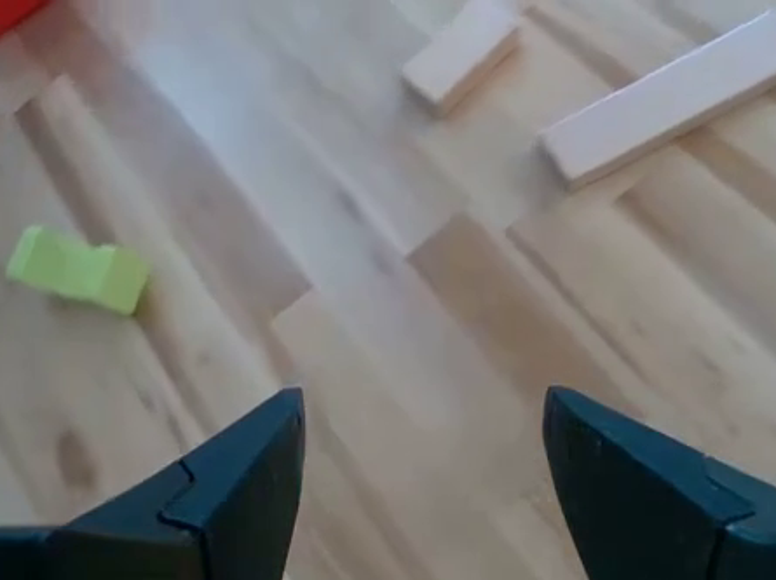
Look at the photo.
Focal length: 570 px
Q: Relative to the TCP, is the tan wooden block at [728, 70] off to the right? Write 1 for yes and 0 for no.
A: 1
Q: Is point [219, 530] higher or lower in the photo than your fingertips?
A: Lower
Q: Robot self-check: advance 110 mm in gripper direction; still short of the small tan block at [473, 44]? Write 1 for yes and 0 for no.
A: 1
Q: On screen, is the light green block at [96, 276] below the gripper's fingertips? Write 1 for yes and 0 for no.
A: 0
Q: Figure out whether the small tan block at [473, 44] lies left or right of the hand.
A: Right
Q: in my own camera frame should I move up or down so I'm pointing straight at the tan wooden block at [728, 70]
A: Up
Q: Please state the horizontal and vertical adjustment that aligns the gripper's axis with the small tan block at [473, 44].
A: 38 mm to the right / 84 mm up
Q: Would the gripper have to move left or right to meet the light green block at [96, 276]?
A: Left
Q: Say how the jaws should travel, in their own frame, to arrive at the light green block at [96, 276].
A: 151 mm to the left / 26 mm down / 175 mm forward
